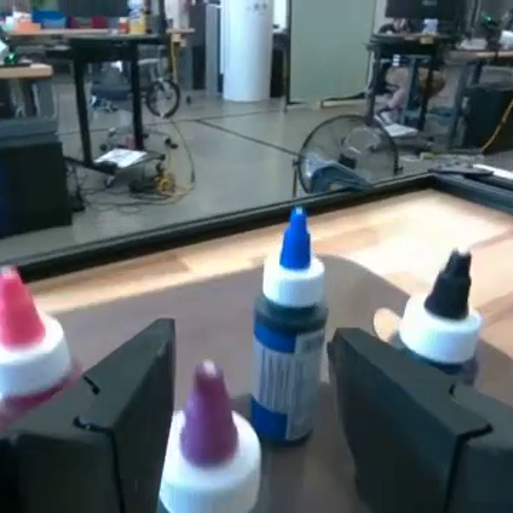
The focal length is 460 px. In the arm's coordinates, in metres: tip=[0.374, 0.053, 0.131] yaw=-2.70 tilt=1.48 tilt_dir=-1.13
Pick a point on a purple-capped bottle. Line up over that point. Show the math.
Purple-capped bottle: pixel (208, 428)
Where the gripper would land: below the image
Offset right in the image ≈ -0.007 m
Offset up in the image ≈ 0.020 m
Image right, in the arm's axes = (cos(yaw), sin(yaw)) = (cos(-2.70), sin(-2.70)) = (-0.904, -0.427)
Image up, in the arm's axes = (-sin(yaw), cos(yaw)) = (0.427, -0.904)
Move = offset right · image right + offset up · image up = -0.007 · (-0.904, -0.427) + 0.020 · (0.427, -0.904) = (0.015, -0.015) m
Goal = tip + move = (0.374, 0.053) + (0.015, -0.015) = (0.389, 0.038) m
Length of the move = √(0.015² + (-0.015)²) = 0.021 m
Lined up before moving (within 0.02 m)? 0.021 ≥ 0.02, so no
